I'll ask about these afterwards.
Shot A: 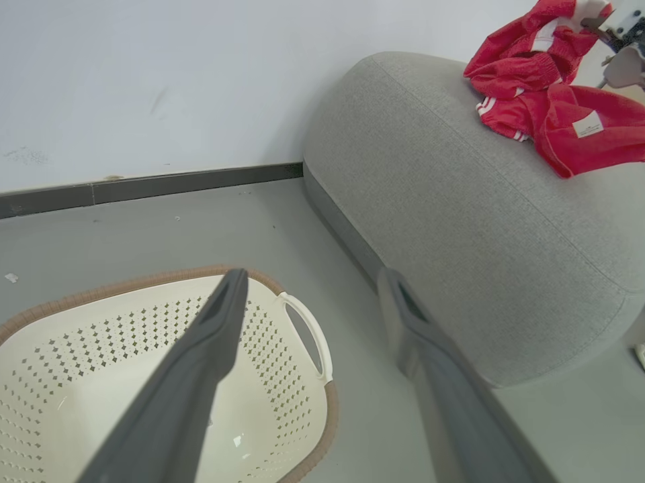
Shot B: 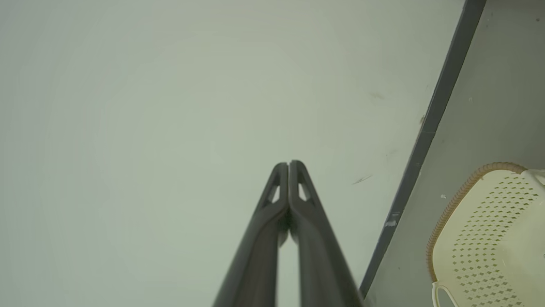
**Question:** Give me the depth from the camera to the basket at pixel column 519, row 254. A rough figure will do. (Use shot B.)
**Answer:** 427 mm

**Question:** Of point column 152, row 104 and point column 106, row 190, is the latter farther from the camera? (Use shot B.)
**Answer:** yep

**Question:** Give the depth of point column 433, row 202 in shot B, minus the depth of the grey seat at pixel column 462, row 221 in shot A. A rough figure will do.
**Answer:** 241 mm

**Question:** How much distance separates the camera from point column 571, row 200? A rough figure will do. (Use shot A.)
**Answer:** 386 mm

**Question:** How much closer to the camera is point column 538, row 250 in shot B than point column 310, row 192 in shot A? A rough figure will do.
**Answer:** 288 mm

